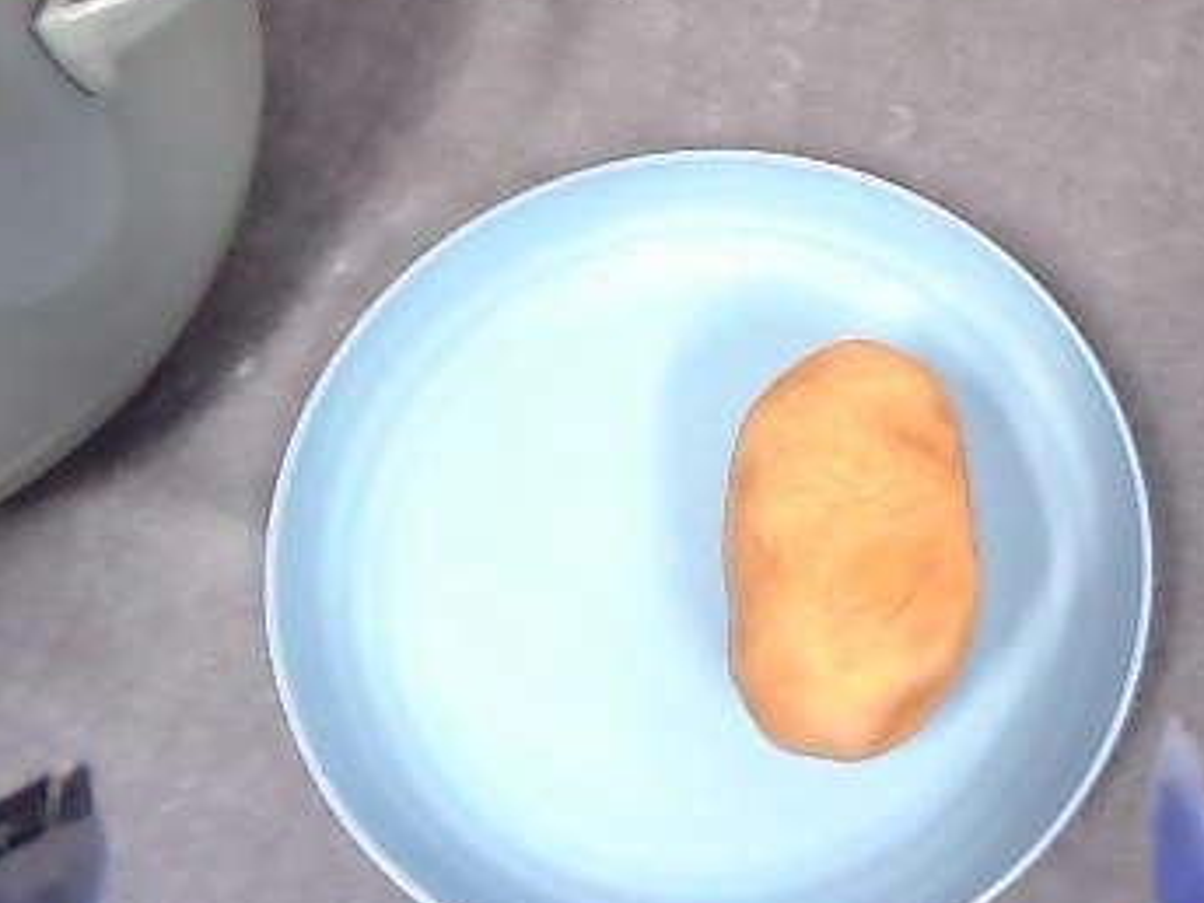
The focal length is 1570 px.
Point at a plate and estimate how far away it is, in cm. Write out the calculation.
Location: (502, 579)
Opposite edges: (267, 575), (1153, 575)
Size in the image = 1153 - 267 = 886 px
Actual size: about 19.9 cm
Depth = focal length * actual size / size in the image = 1570 * 19.9 / 886 = 35.3 cm
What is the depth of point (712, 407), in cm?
38.8
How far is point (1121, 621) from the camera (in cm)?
34.3
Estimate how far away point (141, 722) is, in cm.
38.5
